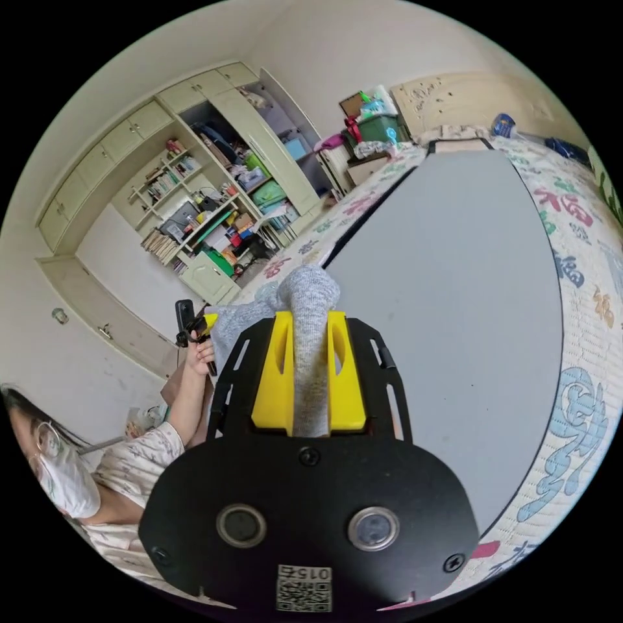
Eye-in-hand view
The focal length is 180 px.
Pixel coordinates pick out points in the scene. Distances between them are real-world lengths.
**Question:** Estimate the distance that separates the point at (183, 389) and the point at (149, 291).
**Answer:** Approximately 303.3 centimeters.

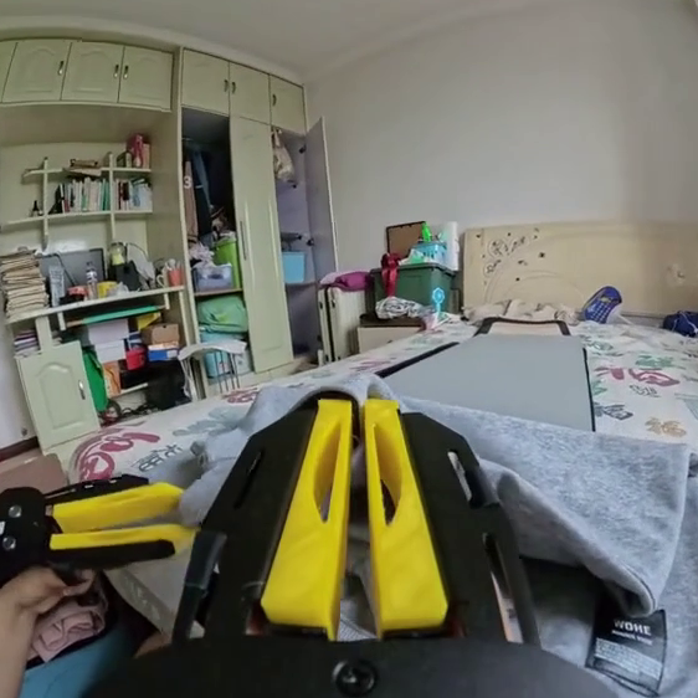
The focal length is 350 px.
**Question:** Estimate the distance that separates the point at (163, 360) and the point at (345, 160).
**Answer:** Approximately 262.0 centimeters.

